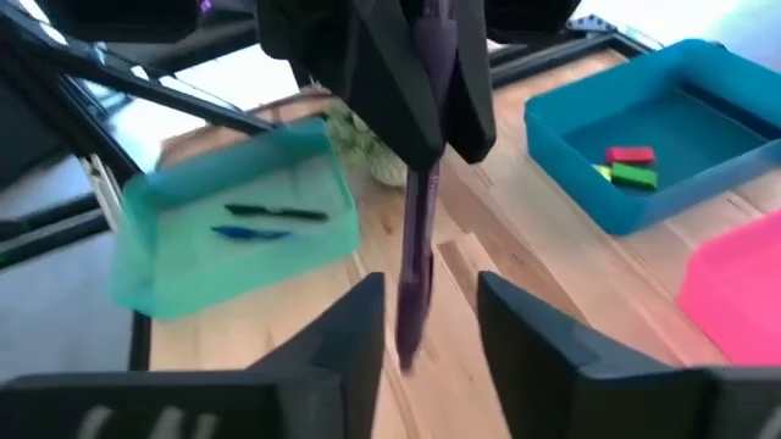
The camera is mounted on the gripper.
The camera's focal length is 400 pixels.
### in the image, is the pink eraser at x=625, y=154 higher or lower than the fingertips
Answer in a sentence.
In the image, the pink eraser at x=625, y=154 appears higher than the fingertips.

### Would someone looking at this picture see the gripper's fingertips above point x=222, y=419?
Yes.

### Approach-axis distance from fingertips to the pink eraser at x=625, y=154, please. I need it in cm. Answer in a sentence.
It's 36.7 centimetres.

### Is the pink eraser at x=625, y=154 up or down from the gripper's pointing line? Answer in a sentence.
The gripper should go down.

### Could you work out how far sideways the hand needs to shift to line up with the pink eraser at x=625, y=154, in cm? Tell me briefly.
Best guess: 25.6 centimetres right.

